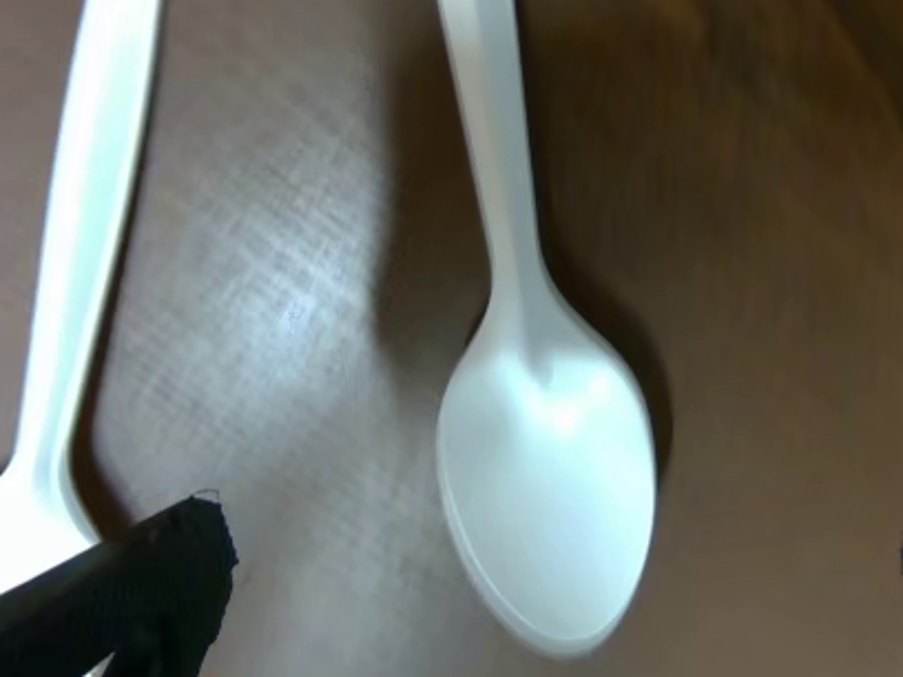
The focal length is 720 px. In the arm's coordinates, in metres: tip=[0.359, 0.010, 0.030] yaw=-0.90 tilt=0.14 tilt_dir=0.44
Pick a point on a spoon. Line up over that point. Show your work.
Spoon: at (545, 454)
Going straight down, the gripper lands at: (547, 424)
Error right in the picture ≈ -0.001 m
Error up in the picture ≈ -0.006 m
Picture right, in the arm's axes = (cos(yaw), sin(yaw)) = (cos(-0.90), sin(-0.90)) = (0.622, -0.783)
Picture up, in the arm's axes = (-sin(yaw), cos(yaw)) = (0.783, 0.622)
Move = error right * picture right + error up * picture up = -0.001 * (0.622, -0.783) + (-0.006) * (0.783, 0.622) = (-0.005, -0.003) m
Goal = tip + move = (0.359, 0.010) + (-0.005, -0.003) = (0.354, 0.007) m
Distance to move = sqrt((-0.005)^2 + (-0.003)^2) = 0.006 m
Lined up before the move (within 0.02 m)? 0.006 < 0.02, so yes
